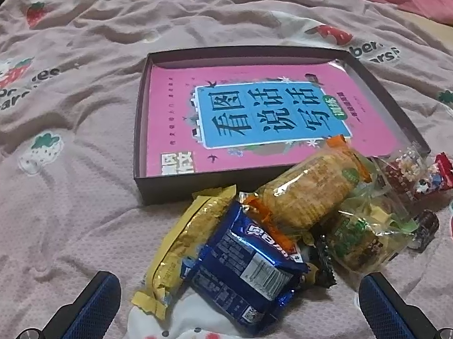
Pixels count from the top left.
Can the hand, opened 0.2 m, get around the blue pack @ [242, 271]? Answer yes or no. Answer: yes
What is the true 3D distance from the blue pack @ [242, 271] to the strawberry-print cover @ [1, 281]? Answer: 0.213 m
